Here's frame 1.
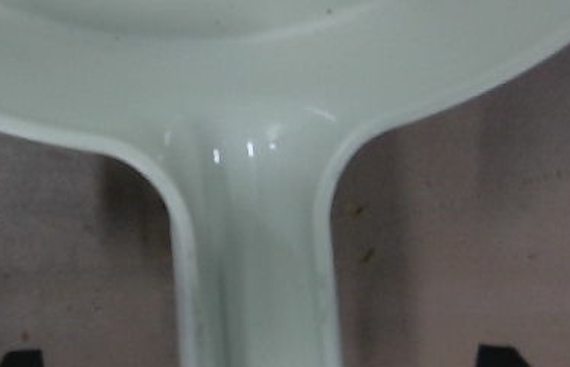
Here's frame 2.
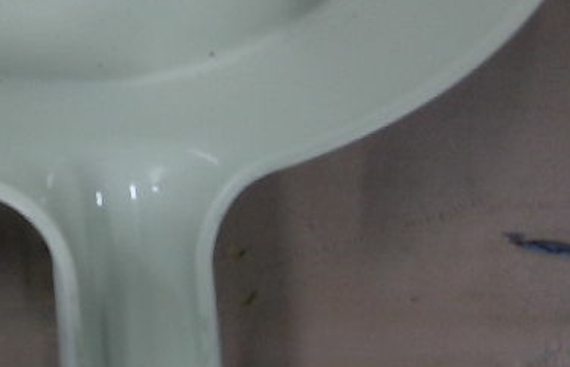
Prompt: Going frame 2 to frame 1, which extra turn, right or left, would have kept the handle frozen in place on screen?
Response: right

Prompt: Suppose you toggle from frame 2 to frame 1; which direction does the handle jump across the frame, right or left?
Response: right

